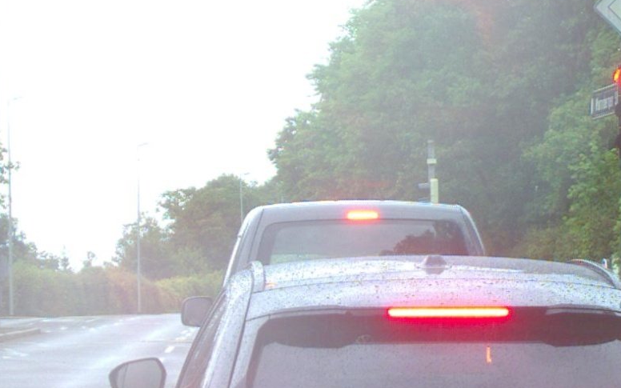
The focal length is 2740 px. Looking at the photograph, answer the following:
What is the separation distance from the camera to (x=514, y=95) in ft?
224

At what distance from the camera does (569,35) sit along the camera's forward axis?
69270 millimetres

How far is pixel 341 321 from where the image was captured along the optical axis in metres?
7.35

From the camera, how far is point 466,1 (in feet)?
228

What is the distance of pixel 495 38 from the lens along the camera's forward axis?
69.6 metres

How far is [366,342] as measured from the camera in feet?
24.4

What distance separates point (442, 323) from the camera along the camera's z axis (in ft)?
24.5
